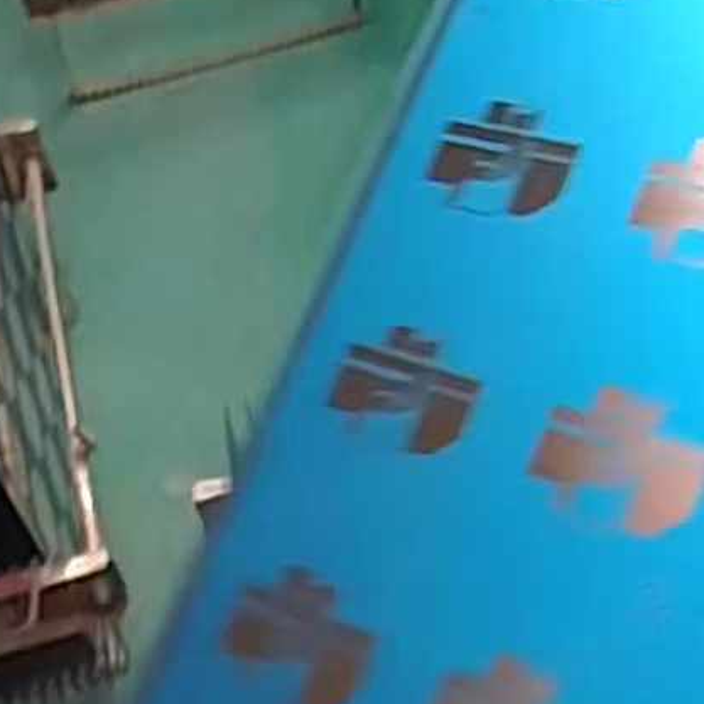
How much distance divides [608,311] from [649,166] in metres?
0.05

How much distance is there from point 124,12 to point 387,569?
120.1 centimetres

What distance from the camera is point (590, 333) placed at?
388 millimetres

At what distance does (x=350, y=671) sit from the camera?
1.261ft

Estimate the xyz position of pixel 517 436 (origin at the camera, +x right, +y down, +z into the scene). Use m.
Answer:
(0.052, 0.027, 0.385)

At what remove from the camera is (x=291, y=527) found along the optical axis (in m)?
0.41

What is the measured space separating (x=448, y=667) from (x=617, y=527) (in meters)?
0.07

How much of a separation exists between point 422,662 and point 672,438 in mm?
102

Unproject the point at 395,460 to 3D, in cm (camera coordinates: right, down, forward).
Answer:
(1.4, 3.5, 40.1)

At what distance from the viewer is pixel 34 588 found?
0.86 metres

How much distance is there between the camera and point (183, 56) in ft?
4.79

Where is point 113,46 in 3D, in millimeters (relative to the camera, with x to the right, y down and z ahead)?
(-271, -351, 1475)

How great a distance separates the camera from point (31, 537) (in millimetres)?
854

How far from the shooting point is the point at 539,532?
373 millimetres

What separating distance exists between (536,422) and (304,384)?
8.6cm

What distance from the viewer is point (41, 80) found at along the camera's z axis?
1.47 m

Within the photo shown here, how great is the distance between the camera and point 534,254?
408 millimetres

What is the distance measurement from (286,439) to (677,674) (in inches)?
6.01
